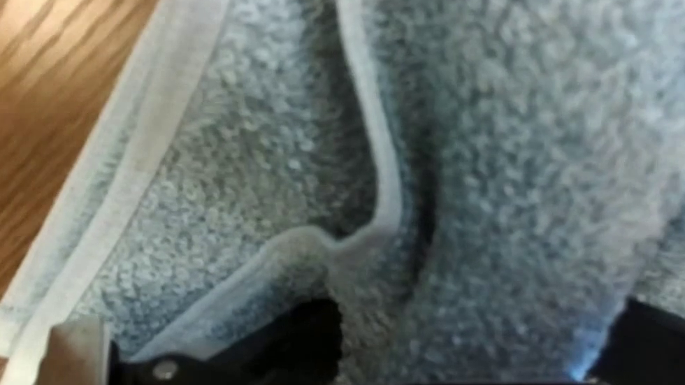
depth of the point at (338, 374)
A. 0.908 metres B. 0.119 metres C. 0.234 metres D. 0.461 metres
-> B.
What depth does the camera see the towel at (522, 131) at?
A. 0.083 metres B. 0.040 metres
-> A.
Which is the more distant of the point at (491, 128) and the point at (193, 318)?
A. the point at (491, 128) B. the point at (193, 318)
-> B.
Looking at this photo, what's the depth of the point at (426, 333)?
A. 0.096 metres B. 0.049 metres
-> A.
Checking: how far is the point at (397, 191) from the towel at (522, 131)?
A. 0.013 metres B. 0.027 metres
-> B.
In this picture, how far from the camera is the point at (397, 191)?
A. 0.058 metres B. 0.101 metres C. 0.019 metres D. 0.033 metres
-> B.
camera to the point at (101, 111) distance pls
A. 0.116 metres B. 0.055 metres C. 0.243 metres
-> A.
